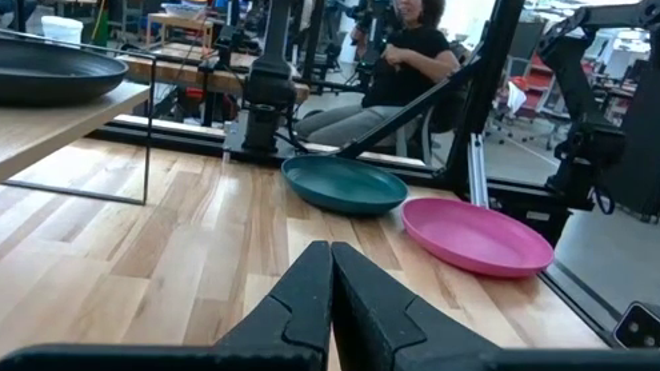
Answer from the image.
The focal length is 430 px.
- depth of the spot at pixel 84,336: 0.31m.
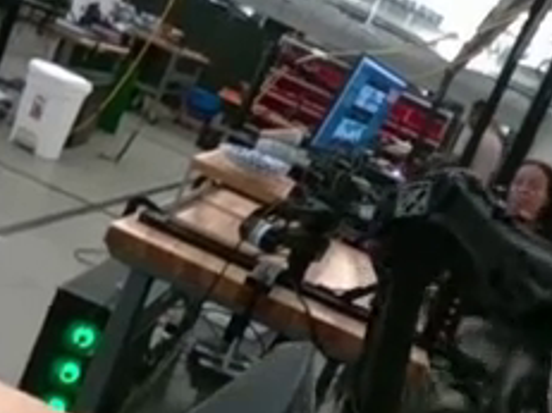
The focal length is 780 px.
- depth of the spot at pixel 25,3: 5.61m.
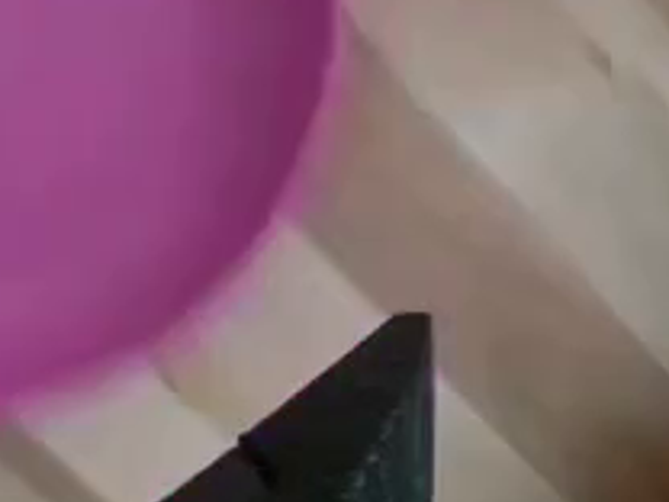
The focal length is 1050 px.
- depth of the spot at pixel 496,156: 0.25m.
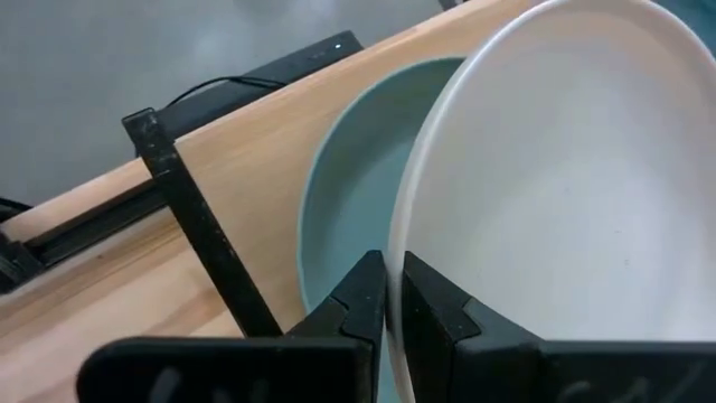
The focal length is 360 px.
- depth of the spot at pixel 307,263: 0.15m.
